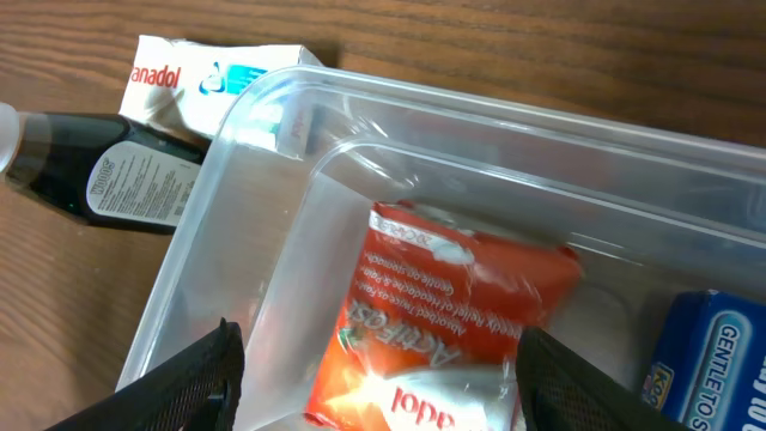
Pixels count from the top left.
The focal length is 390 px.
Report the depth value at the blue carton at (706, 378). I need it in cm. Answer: 10 cm
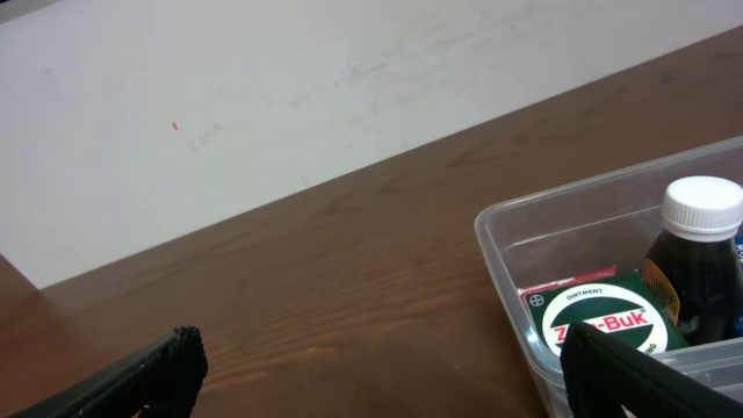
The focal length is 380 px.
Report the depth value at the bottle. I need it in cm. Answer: 19 cm
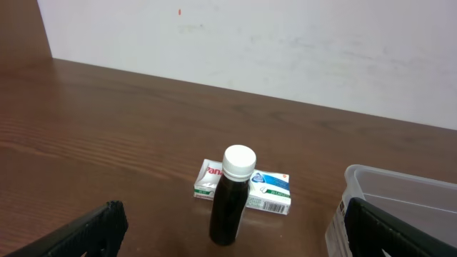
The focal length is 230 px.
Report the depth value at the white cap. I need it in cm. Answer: 20 cm
